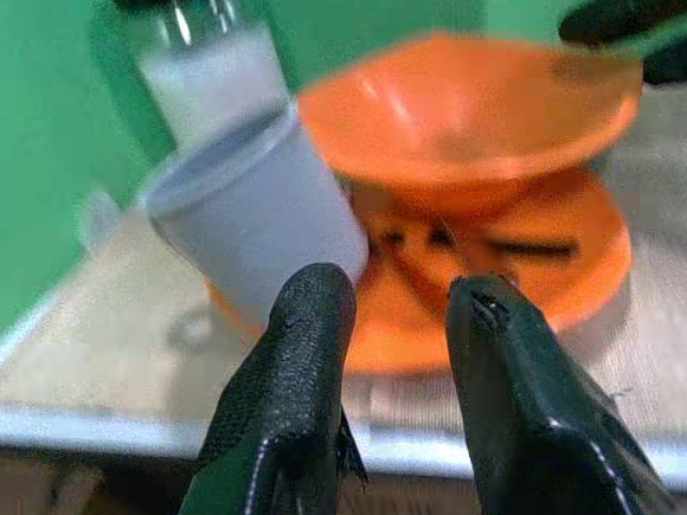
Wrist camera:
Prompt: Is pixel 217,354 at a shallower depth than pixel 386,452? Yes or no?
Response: no

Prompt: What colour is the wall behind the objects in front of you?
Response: Green

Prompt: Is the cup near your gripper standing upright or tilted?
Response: The cup is tilted to one side.

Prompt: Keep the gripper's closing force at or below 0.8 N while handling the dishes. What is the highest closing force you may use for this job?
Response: 0.8 N

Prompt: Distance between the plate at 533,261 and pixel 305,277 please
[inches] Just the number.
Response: 7.2

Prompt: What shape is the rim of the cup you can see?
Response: Round

